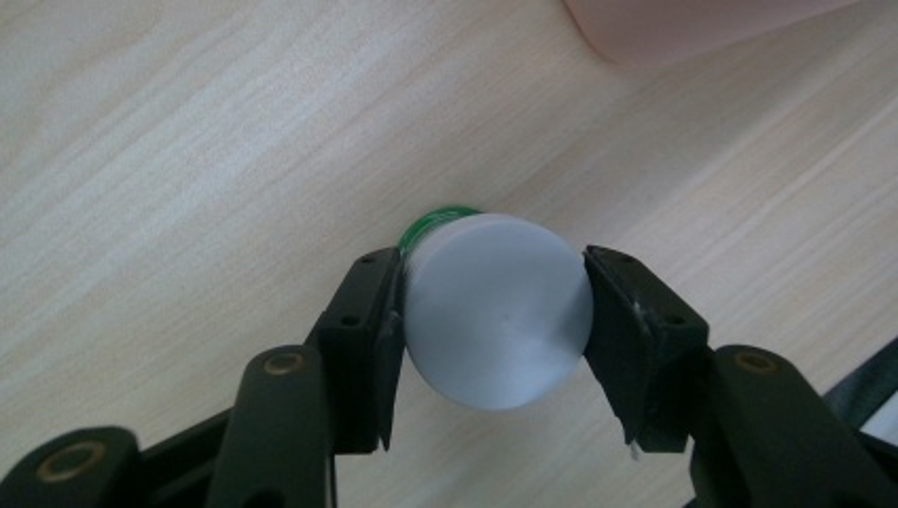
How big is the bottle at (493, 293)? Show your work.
True span ≈ 4.0 cm
Opposite edges: (493, 214), (493, 409)
Apparent span = 409 - 214 = 195 px
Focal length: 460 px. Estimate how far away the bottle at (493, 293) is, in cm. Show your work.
Depth = focal length × true span / apparent span = 460 × 4.0 / 195 = 9.4 cm
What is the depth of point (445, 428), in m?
0.161
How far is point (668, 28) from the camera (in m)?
0.107
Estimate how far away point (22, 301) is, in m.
0.128
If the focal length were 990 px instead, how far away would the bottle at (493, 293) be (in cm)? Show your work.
Depth = focal length × true span / apparent span = 990 × 4.0 / 195 = 20.3 cm
